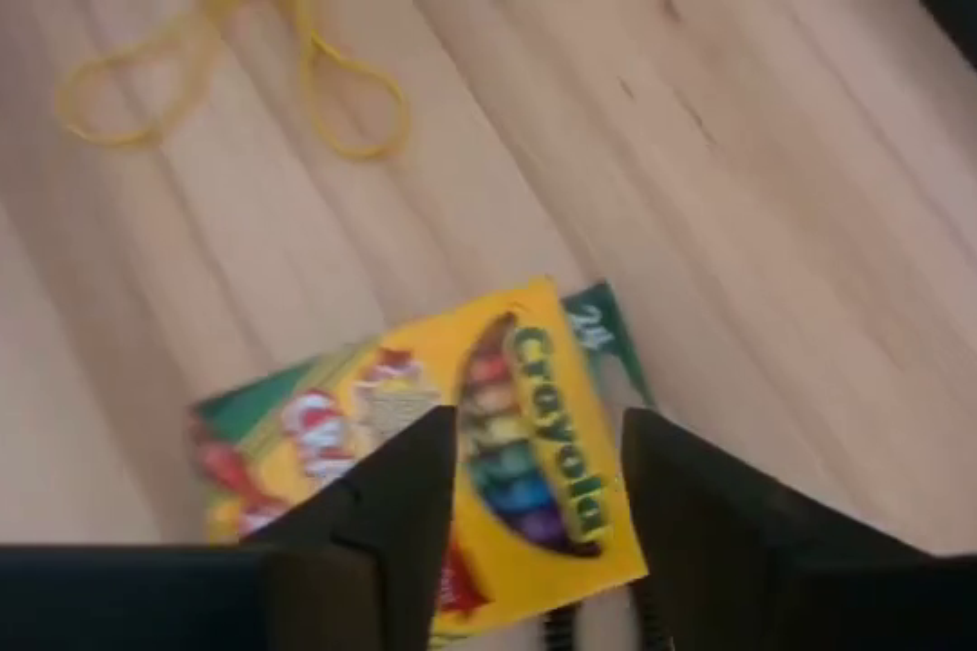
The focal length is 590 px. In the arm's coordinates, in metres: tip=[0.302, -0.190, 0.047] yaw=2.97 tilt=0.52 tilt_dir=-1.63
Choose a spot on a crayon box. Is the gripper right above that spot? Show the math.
Crayon box: at (485, 463)
Spot straight below the gripper: (548, 427)
Gap right in the image: about -0.015 m
Gap up in the image: about -0.008 m
Image right, in the arm's axes = (cos(yaw), sin(yaw)) = (cos(2.97), sin(2.97)) = (-0.985, 0.171)
Image up, in the arm's axes = (-sin(yaw), cos(yaw)) = (-0.171, -0.985)
Move = gap right * image right + gap up * image up = -0.015 * (-0.985, 0.171) + (-0.008) * (-0.171, -0.985) = (0.016, 0.005) m
Goal = tip + move = (0.302, -0.190) + (0.016, 0.005) = (0.318, -0.185) m
Length of the move = sqrt(0.016^2 + 0.005^2) = 0.017 m
Lined up (within 0.02 m)? 0.017 < 0.02, so yes
